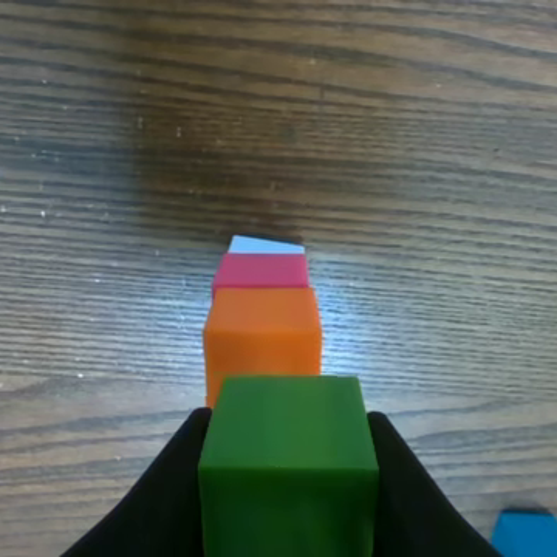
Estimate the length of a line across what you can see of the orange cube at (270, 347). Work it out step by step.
True size ≈ 2.5 cm
Edges: (205, 347), (321, 347)
Size in the image = 321 − 205 = 116 px
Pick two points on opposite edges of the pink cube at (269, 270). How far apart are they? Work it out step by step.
True size ≈ 2.5 cm
Edges: (216, 275), (305, 267)
Size in the image = √((305 − 216)² + (275 − 267)²) = 89 px
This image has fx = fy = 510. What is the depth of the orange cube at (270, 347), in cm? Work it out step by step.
Distance from the camera = focal length × true size ÷ size in the image = 510 × 2.5 ÷ 116 = 11.0 cm
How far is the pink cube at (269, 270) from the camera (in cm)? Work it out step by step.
Distance from the camera = focal length × true size ÷ size in the image = 510 × 2.5 ÷ 89 = 14.3 cm
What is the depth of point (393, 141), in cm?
17.1
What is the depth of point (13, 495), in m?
0.218
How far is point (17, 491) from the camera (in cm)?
21.8
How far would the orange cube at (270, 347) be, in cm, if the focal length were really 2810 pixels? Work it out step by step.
Distance from the camera = focal length × true size ÷ size in the image = 2810 × 2.5 ÷ 116 = 60.6 cm
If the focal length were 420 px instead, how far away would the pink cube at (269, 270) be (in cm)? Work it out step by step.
Distance from the camera = focal length × true size ÷ size in the image = 420 × 2.5 ÷ 89 = 11.8 cm
